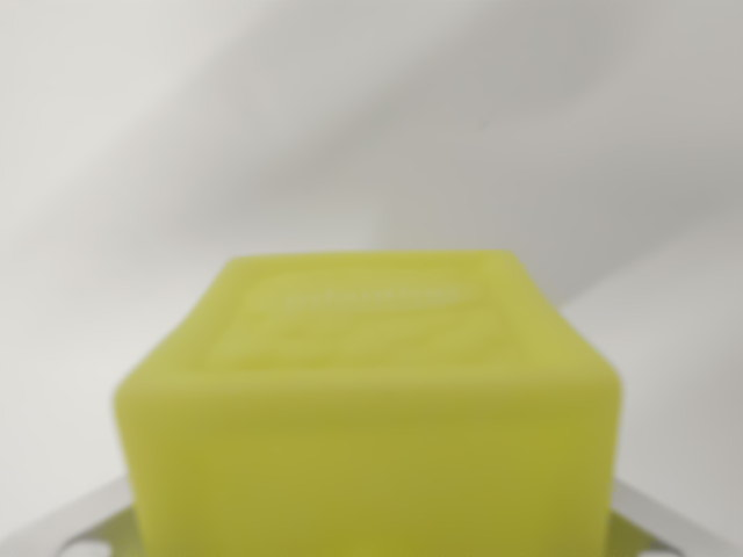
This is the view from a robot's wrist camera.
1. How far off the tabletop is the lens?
16.3 cm.
